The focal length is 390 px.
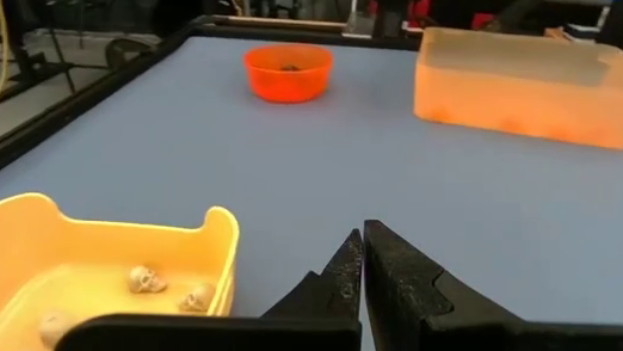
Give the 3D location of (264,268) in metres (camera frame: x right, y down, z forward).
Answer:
(-0.033, 0.065, 0.272)

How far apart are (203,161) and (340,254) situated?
0.320 meters

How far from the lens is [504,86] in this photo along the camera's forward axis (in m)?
0.409

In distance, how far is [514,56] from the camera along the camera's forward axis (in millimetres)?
550

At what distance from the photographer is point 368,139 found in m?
0.422

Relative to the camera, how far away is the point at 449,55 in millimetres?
574

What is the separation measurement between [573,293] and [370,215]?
0.493 feet

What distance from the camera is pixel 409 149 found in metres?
0.407

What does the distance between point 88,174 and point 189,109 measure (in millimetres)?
152

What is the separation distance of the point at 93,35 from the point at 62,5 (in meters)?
0.300

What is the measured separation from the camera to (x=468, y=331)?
1.73 inches

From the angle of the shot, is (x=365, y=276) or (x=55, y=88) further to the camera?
(x=55, y=88)

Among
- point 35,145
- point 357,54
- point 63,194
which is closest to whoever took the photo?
point 63,194

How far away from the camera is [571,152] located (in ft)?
1.341

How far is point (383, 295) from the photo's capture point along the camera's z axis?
3.08 inches

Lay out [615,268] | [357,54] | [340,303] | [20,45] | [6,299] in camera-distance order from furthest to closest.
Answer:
[20,45] → [357,54] → [615,268] → [6,299] → [340,303]

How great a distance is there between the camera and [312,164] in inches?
14.95

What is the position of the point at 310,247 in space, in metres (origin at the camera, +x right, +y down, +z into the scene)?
(0.000, 0.054, 0.289)

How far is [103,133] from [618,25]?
0.767 metres

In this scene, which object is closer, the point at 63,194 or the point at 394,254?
the point at 394,254

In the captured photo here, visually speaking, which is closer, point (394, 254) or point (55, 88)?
point (394, 254)

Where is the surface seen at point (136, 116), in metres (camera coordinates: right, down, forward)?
(-0.207, -0.070, 0.457)

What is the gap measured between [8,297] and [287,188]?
208mm
